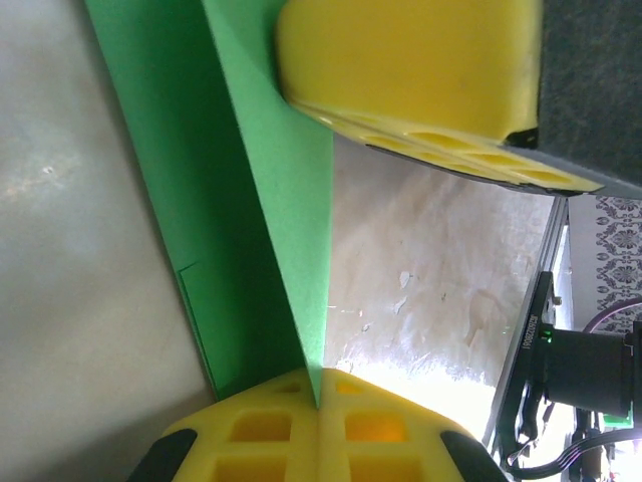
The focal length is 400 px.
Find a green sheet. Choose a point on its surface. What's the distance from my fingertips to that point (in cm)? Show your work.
Where the fingertips would meet: pixel (317, 388), depth ≈ 9.4 cm
Green sheet: pixel (237, 166), depth ≈ 7.5 cm
Ahead = object depth - fingertip depth = 7.5 - 9.4 = -1.9 cm
Right of the fingertips ≈ -1.5 cm
Down from the fingertips ≈ -4.9 cm
Distance = √(ahead² + right² + down²) = √((-1.9)² + (-1.5)² + (-4.9)²) = 5.5 cm
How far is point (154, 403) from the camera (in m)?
0.071
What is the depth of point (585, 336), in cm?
31.9
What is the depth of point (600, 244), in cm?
56.3
